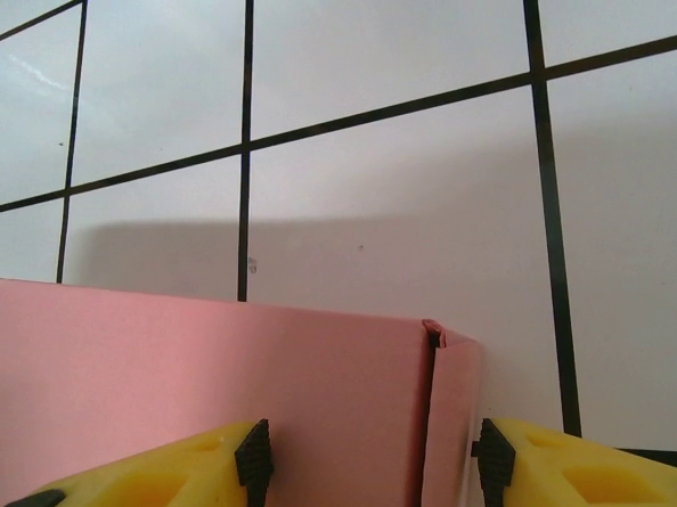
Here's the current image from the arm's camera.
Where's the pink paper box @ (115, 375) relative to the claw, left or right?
left
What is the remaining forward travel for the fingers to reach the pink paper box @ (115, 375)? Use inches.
1.0 inches
